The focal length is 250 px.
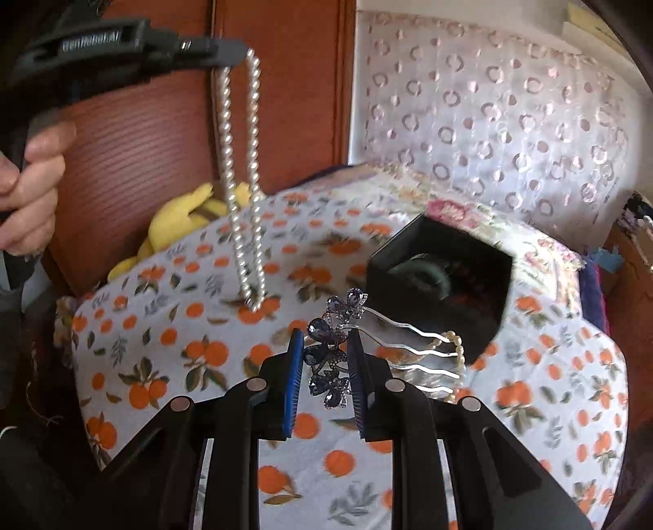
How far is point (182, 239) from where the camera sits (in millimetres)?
336

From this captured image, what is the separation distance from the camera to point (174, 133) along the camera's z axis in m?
0.62

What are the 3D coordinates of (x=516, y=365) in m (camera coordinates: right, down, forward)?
(0.186, 0.088, 0.182)

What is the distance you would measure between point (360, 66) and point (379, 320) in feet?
7.75

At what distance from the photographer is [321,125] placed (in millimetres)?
1098

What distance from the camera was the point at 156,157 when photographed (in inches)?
24.03

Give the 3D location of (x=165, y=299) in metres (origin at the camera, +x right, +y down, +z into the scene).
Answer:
(-0.182, 0.028, 0.245)

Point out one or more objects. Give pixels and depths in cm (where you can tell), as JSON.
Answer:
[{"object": "orange-print cloth", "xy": [172, 367], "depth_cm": 18.4}, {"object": "necklace", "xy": [245, 179]}, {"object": "dark green bangle", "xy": [425, 273]}, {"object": "hair comb", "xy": [331, 359], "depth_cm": 12.1}]

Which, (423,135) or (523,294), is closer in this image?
(523,294)

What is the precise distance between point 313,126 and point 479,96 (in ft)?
4.41

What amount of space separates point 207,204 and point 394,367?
57.3 cm

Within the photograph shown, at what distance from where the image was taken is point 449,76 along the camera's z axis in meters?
1.27

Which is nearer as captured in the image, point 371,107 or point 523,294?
point 523,294

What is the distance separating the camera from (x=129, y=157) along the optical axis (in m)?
0.53

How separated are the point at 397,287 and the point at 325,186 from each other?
0.86m

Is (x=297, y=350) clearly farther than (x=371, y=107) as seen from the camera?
No

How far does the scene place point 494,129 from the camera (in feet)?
4.30

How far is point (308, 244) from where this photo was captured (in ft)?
1.06
